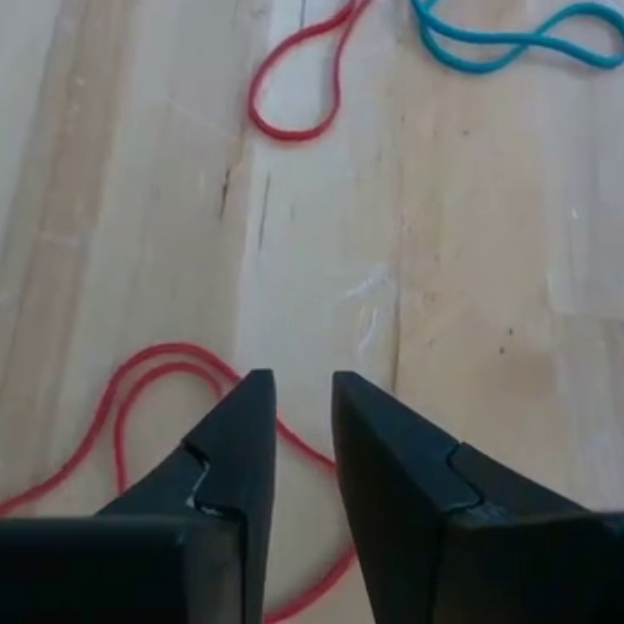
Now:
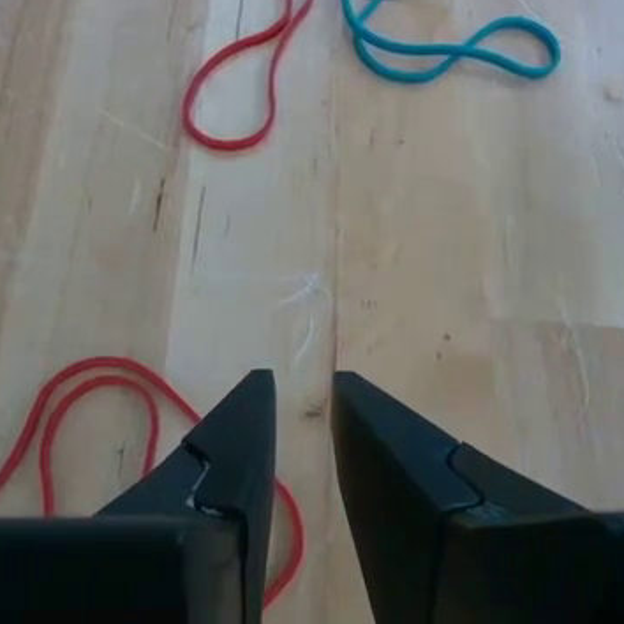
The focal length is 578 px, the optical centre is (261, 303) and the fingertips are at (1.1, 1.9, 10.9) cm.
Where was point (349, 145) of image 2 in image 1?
[414, 136]
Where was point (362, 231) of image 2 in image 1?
[425, 224]
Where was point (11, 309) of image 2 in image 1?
[85, 294]
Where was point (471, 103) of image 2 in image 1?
[540, 93]
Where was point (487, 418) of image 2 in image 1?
[547, 414]
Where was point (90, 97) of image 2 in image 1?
[157, 86]
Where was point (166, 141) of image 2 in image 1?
[232, 131]
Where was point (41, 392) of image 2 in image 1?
[113, 376]
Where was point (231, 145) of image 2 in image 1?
[296, 136]
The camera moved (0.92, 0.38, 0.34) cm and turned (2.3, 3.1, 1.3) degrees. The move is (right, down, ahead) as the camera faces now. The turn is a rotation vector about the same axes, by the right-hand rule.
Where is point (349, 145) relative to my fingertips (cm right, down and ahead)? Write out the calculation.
In image 1: (414, 136)
Lens distortion: small
With the camera's turn undone = (414, 136) rotated by (-2.3, -3.1, -1.3) degrees = (376, 160)
Shift in x = 376 - 349 = 27 px
Pixels from centre = 376 - 261 = 115 px
Depth = (focal length × move right - pixels from centre × move ahead) / shift = (578 × 0.92 - 115 × 0.34) / 27 = (531.76 - 39.1) / 27 = 492.66 / 27 = 18.2 cm
Right of the camera = (x - centre x) × depth / focal length = (349 - 261) × 18.2 / 578 = 2.8 cm
Down from the camera = (y - centre y) × depth / focal length = (145 - 303) × 18.2 / 578 = -5.0 cm
Offset = (right, down, depth) - fingertips = (2.8, -5.0, 18.2) - (1.1, 1.9, 10.9) = (1.7, -6.9, 7.3) cm
Between the fingers? no
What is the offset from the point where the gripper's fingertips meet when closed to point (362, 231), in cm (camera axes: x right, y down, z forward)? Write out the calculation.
In image 1: (425, 224)
Lens distortion: small
With the camera's turn undone = (425, 224) rotated by (-2.3, -3.1, -1.3) degrees = (389, 245)
Shift in x = 389 - 362 = 27 px
Pixels from centre = 389 - 261 = 128 px
Depth = (focal length × move right - pixels from centre × move ahead) / shift = (578 × 0.92 - 128 × 0.34) / 27 = (531.76 - 43.52) / 27 = 488.24 / 27 = 18.1 cm
Right of the camera = (x - centre x) × depth / focal length = (362 - 261) × 18.1 / 578 = 3.2 cm
Down from the camera = (y - centre y) × depth / focal length = (231 - 303) × 18.1 / 578 = -2.3 cm
Offset = (right, down, depth) - fingertips = (3.2, -2.3, 18.1) - (1.1, 1.9, 10.9) = (2.1, -4.2, 7.2) cm
Between the fingers? no
